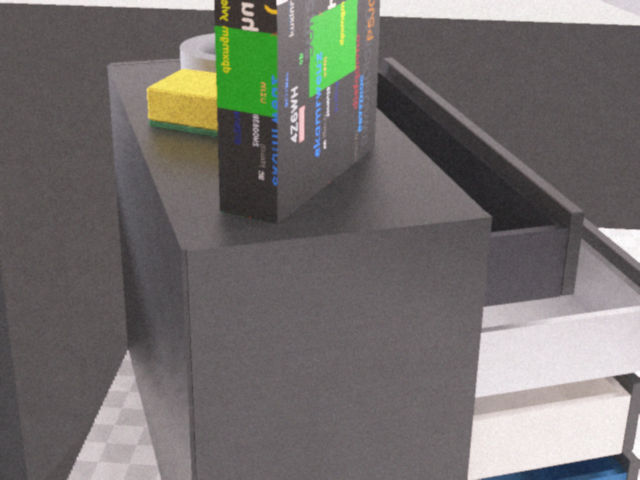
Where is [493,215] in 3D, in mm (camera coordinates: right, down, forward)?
(165, -23, 1027)

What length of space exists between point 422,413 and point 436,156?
331 millimetres

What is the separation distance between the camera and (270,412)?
87.7 centimetres

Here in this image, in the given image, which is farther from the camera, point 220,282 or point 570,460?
point 570,460

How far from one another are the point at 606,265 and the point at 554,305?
80 millimetres

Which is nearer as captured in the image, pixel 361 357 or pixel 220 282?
pixel 220 282

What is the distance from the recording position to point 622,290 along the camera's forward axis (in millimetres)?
1018

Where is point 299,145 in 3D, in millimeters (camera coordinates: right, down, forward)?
(-16, -74, 846)

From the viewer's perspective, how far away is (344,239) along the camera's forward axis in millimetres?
828

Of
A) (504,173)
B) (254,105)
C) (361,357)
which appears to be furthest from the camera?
(504,173)

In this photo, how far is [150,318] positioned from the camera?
1.07 meters

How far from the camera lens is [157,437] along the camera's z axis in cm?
113.2

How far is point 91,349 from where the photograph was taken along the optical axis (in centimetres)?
263.3

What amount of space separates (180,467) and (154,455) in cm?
23.6

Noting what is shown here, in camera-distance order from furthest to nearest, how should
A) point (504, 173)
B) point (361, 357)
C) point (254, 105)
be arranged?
1. point (504, 173)
2. point (361, 357)
3. point (254, 105)

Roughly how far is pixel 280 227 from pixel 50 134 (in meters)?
3.32

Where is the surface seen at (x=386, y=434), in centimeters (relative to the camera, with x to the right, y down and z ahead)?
(5.7, 16.6, 92.1)

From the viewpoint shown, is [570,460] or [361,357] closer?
[361,357]

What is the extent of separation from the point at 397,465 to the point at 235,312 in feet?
0.73

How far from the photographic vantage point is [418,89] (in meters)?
1.20

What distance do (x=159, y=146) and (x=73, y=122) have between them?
3240 mm

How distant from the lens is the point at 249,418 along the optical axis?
2.867 feet

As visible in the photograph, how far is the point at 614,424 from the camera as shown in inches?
39.94
